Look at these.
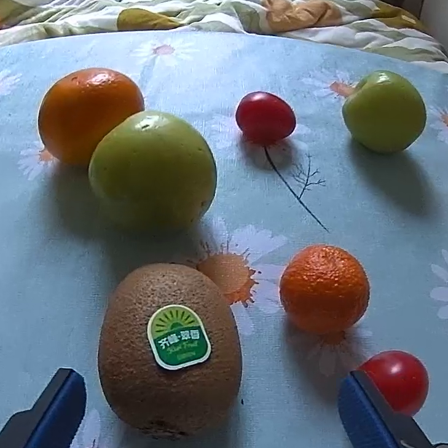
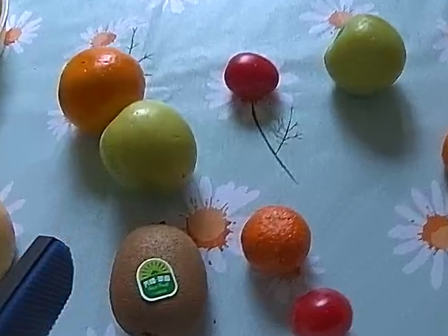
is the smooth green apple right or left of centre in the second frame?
Left.
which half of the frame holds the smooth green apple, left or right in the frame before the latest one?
Right.
